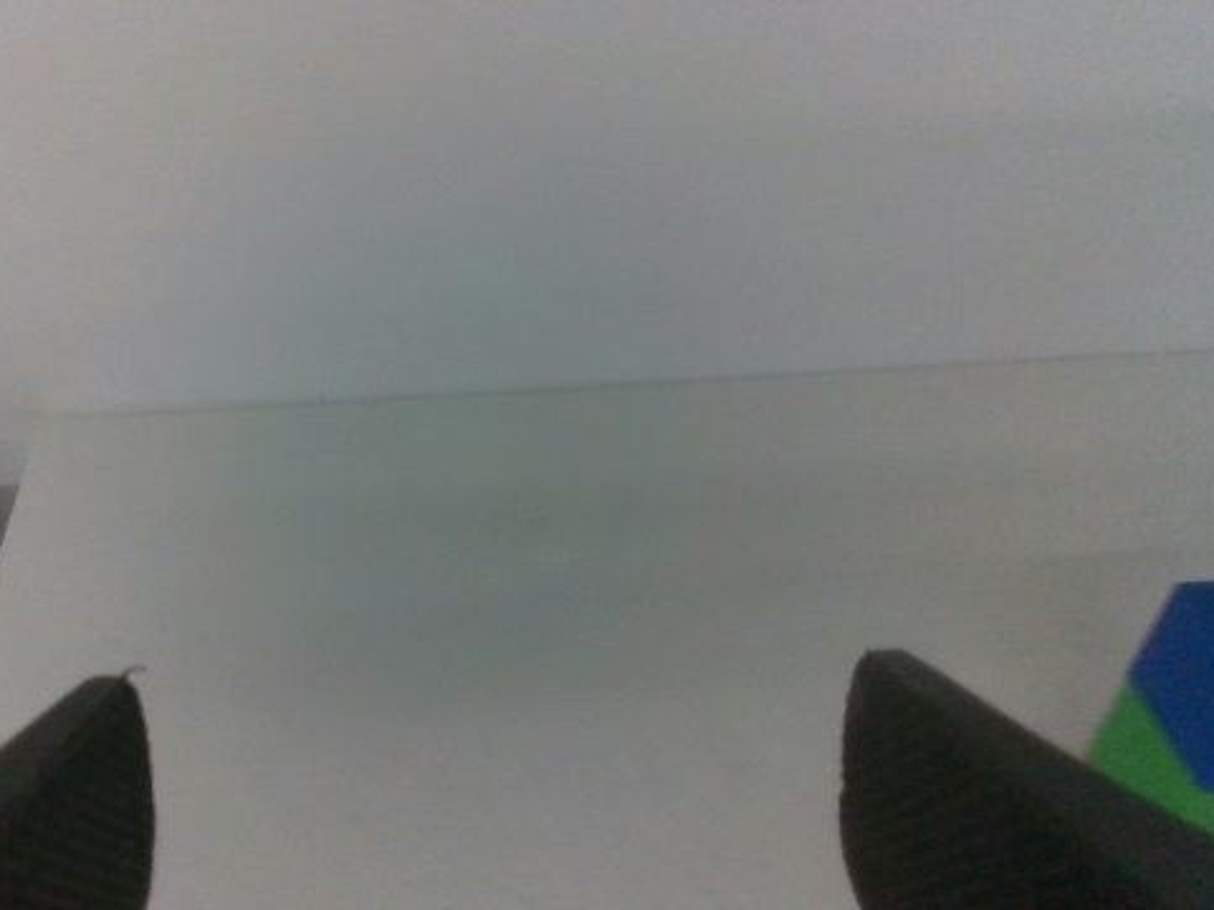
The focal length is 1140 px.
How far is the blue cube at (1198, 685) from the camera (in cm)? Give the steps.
True size ≈ 6.7 cm
Edges: (1198, 582), (1198, 782)
Apparent size = 782 - 582 = 200 px
Distance from the camera = focal length * true size / apparent size = 1140 * 6.7 / 200 = 38.2 cm
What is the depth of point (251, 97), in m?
0.59
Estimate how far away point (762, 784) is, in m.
0.51
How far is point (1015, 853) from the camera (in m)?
0.09
